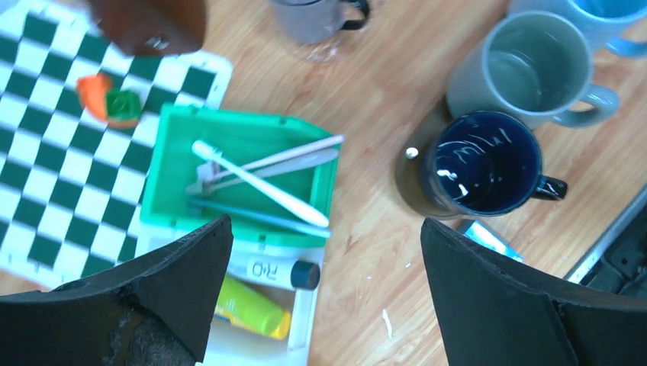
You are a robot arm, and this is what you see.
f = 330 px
With respect to the gripper tips, the lateral displacement of the grey-green mug at <522, 76> is 20.8 centimetres to the right.
From the hand's current position, the light blue mug at <596, 18> is to the right.
Compared with the jaws, the toothbrush at <205, 152> is off to the left.
The separation between the fingertips and the yellow tube measures 20.7 centimetres.
